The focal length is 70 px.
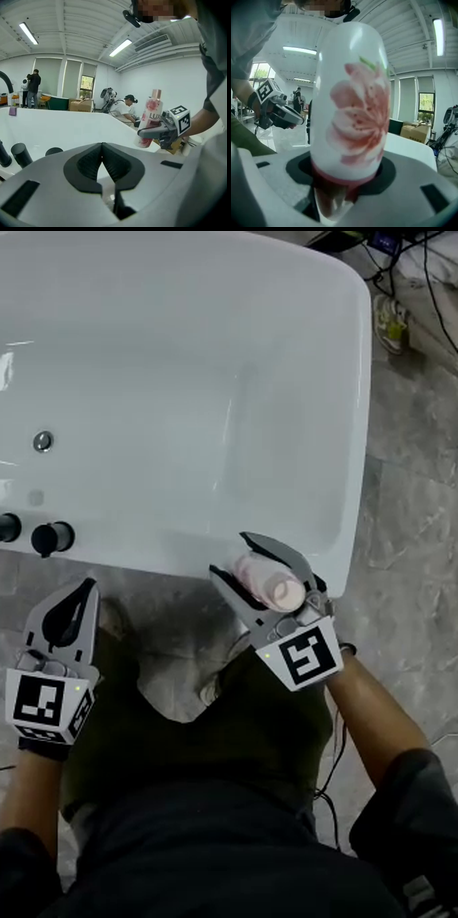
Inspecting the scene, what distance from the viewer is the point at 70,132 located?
0.60 meters

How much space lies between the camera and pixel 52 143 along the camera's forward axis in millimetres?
488

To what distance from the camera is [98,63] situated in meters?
2.97

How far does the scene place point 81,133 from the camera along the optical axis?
0.65m

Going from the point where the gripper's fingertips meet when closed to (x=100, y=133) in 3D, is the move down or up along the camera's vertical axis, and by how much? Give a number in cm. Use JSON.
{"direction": "down", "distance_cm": 17.1}

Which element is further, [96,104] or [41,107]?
[96,104]

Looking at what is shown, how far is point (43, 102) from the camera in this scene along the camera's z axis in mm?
1799

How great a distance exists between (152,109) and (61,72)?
367.8 centimetres

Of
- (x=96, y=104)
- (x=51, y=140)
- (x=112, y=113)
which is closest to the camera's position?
(x=51, y=140)

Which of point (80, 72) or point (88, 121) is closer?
point (88, 121)

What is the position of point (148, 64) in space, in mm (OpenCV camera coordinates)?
(1486, -1938, 2271)

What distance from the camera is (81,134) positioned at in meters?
0.65

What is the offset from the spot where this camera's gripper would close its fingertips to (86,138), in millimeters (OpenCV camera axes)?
(-271, 232, 556)

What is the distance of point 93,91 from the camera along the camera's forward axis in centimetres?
329.6

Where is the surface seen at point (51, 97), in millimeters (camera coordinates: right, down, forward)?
(-2281, -598, 1809)

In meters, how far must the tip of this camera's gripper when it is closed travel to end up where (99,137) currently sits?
0.65

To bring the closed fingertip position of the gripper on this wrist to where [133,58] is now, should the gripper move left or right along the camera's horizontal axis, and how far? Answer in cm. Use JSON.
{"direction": "right", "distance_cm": 95.6}

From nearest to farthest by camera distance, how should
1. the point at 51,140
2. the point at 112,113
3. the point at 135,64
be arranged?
the point at 51,140, the point at 112,113, the point at 135,64

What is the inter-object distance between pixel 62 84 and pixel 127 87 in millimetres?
3189

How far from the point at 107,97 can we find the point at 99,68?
1772mm

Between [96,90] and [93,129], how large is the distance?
304.7 cm

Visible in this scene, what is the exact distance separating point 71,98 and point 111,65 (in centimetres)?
290.9

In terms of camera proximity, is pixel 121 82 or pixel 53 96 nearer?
pixel 53 96

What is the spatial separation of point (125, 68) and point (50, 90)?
156.90 inches

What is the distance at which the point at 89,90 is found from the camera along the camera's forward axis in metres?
3.25

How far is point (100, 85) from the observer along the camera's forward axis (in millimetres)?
3364

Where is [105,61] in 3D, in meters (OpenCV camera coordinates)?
(-0.307, -2.678, 2.886)
